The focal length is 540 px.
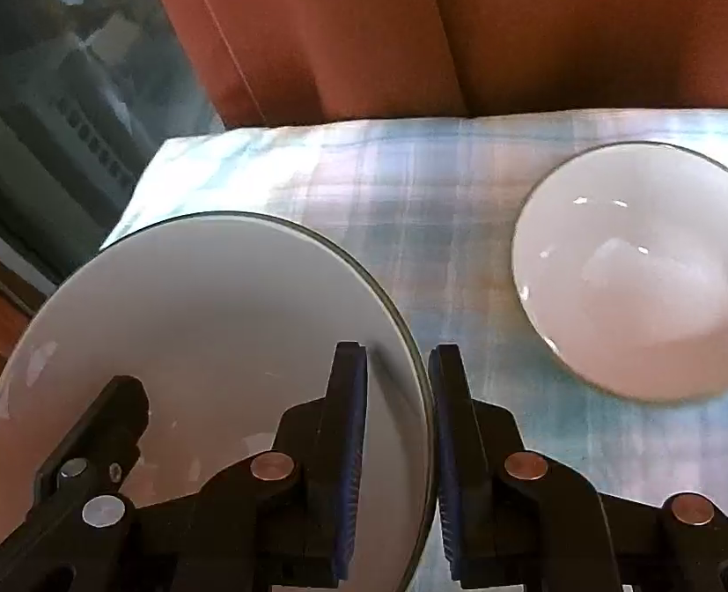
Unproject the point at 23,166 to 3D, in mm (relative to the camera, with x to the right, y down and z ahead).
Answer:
(-731, -250, 969)

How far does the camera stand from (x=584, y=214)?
22.6 centimetres

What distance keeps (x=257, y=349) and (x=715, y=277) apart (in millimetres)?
207

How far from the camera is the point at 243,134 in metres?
0.377

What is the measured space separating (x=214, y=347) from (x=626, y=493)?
18.8 cm

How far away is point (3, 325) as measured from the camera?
76.6 cm

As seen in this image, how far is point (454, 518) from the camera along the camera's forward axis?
0.074 metres

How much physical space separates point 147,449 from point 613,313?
203 millimetres

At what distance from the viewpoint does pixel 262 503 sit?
7.3cm

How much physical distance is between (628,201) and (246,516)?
0.218 metres

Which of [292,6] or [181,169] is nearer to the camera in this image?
[292,6]

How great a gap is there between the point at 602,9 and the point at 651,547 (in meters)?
0.285

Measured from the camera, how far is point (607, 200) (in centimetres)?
22.5

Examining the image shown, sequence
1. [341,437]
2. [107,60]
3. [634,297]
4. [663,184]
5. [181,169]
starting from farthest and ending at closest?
[107,60] → [181,169] → [634,297] → [663,184] → [341,437]

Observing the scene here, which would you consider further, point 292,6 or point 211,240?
point 292,6

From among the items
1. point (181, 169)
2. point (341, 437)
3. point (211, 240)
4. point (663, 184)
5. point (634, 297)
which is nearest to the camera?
point (341, 437)

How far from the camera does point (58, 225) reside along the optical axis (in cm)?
106.4

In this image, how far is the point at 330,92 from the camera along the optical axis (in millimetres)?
344

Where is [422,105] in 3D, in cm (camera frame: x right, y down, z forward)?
(3.7, -12.3, 33.5)

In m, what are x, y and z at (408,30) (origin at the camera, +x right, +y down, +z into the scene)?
(0.024, -0.148, 0.278)

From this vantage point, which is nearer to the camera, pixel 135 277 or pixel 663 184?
pixel 135 277

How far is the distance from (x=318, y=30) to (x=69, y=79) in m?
1.193

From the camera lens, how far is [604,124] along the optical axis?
0.987 feet
